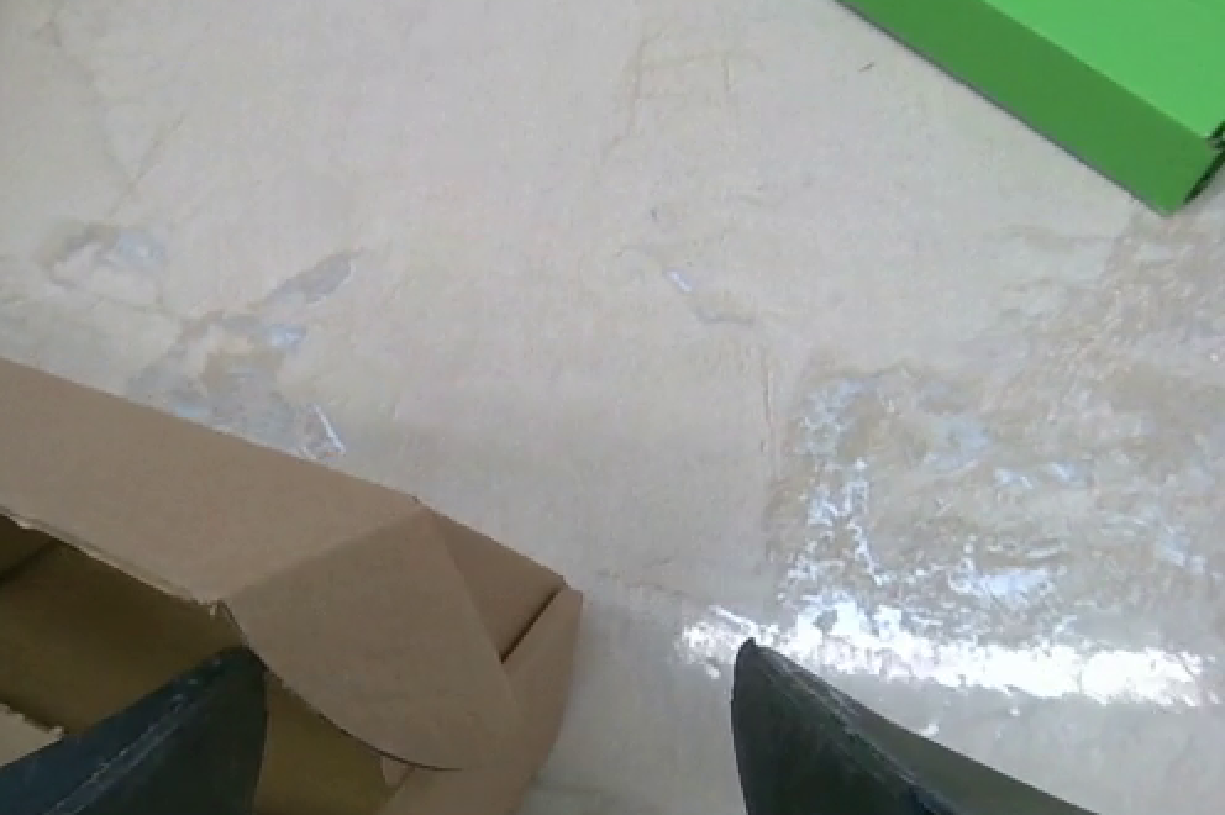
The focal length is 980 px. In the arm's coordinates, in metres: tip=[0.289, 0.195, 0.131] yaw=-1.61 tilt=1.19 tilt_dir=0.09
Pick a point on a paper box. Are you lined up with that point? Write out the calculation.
Paper box: at (1134, 53)
Where the gripper would land if lowered straight down: (520, 681)
Offset right in the image: about 0.136 m
Offset up in the image: about 0.158 m
Image right, in the arm's axes = (cos(yaw), sin(yaw)) = (cos(-1.61), sin(-1.61)) = (-0.039, -0.999)
Image up, in the arm's axes = (-sin(yaw), cos(yaw)) = (0.999, -0.039)
Move = offset right * image right + offset up * image up = 0.136 * (-0.039, -0.999) + 0.158 * (0.999, -0.039) = (0.153, -0.142) m
Target = tip + move = (0.289, 0.195) + (0.153, -0.142) = (0.442, 0.053) m
Length of the move = sqrt(0.153^2 + (-0.142)^2) = 0.209 m
Lined up (within 0.02 m)? 0.209 >= 0.02, so no
